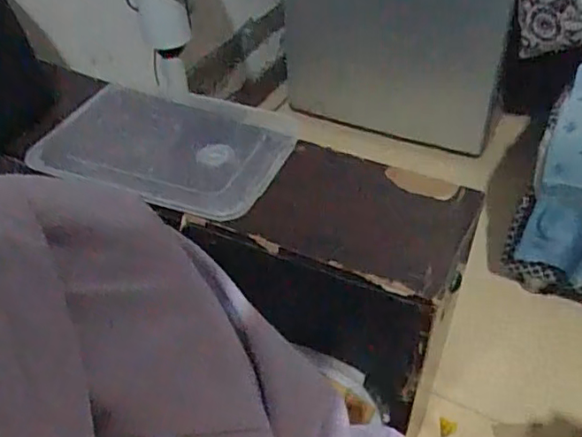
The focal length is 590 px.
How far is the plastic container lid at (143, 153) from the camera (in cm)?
76.8
